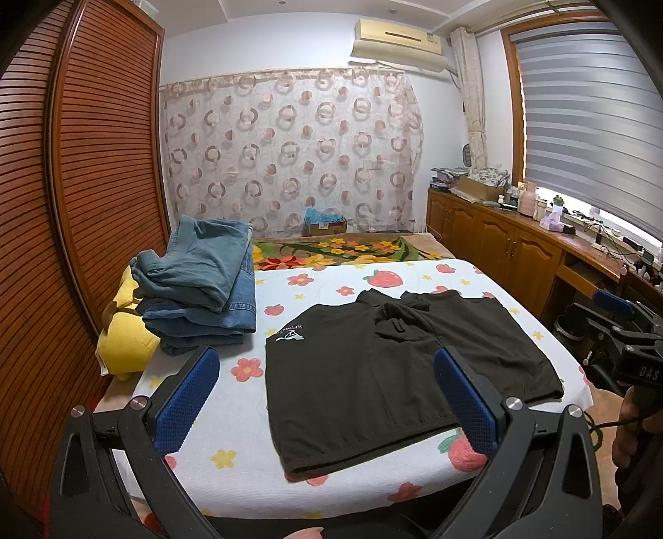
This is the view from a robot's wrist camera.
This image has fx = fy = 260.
The camera is separated from the spot at (258, 153) by one hundred eighty-five centimetres.
Seen from the camera, of the spot at (524, 394) and the spot at (399, 105) the further one is the spot at (399, 105).
The distance from the camera to the spot at (198, 104) is one hundred fifty-five centimetres.
The picture puts the spot at (489, 100) at a depth of one hundred forty-six centimetres.
